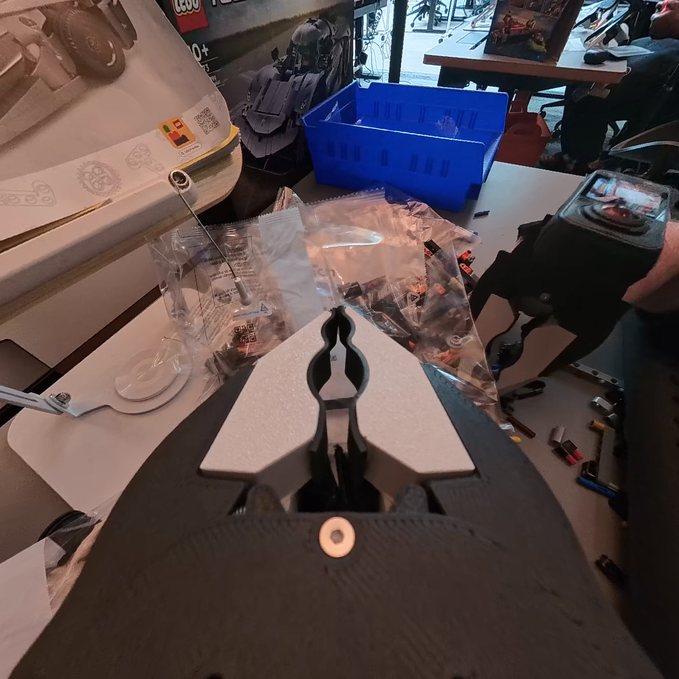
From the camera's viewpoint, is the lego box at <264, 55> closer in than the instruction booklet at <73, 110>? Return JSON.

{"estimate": false}

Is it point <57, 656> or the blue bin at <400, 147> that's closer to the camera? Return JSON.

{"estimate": "point <57, 656>"}

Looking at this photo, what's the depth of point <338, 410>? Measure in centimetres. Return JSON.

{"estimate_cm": 26.7}

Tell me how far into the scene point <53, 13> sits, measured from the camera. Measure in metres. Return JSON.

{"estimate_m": 0.159}

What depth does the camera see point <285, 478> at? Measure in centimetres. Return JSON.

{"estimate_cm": 6.8}

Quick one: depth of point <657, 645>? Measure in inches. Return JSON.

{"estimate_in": 6.4}

